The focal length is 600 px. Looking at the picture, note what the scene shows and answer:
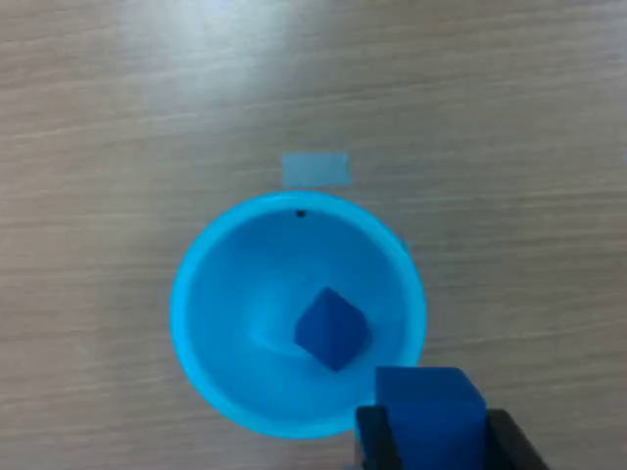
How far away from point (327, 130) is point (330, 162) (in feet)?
0.050

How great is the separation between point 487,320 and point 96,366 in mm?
204

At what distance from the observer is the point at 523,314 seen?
12.04 inches

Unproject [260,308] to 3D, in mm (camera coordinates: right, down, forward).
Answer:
(-27, 37, 302)

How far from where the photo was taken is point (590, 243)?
29.9 cm

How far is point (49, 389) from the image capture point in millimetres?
320

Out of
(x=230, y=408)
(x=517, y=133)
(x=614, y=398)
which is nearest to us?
(x=230, y=408)

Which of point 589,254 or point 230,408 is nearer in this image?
point 230,408

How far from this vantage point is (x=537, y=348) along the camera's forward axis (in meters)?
0.309

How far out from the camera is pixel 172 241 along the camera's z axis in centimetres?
30.4

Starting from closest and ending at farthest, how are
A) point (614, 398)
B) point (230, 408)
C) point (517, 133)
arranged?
point (230, 408) → point (517, 133) → point (614, 398)

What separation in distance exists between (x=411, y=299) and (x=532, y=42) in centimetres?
14.4

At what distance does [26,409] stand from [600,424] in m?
0.302

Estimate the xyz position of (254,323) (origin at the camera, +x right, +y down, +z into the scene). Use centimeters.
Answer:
(-2.9, 4.4, 30.2)

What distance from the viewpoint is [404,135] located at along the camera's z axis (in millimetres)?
292

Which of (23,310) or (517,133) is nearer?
(517,133)

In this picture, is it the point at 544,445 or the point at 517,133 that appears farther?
the point at 544,445

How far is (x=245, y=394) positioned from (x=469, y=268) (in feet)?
0.424

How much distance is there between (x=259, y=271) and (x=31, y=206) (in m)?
0.119

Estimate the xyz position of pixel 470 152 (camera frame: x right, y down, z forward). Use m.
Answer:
(0.077, -0.041, 0.293)

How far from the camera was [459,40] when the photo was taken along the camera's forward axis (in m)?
0.284

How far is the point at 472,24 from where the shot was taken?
0.283 meters

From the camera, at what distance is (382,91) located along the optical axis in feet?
0.948
